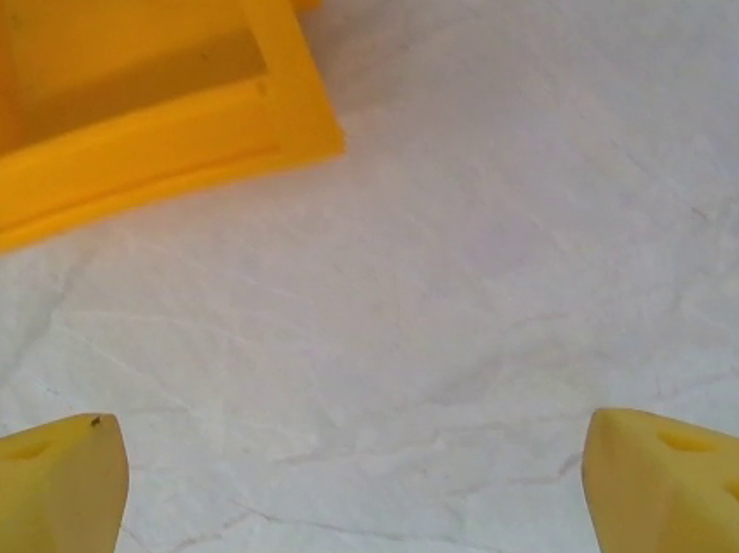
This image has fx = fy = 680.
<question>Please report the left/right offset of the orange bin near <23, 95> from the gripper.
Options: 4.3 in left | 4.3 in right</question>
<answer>4.3 in left</answer>
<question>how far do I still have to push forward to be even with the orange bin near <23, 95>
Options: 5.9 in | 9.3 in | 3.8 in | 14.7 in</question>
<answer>5.9 in</answer>
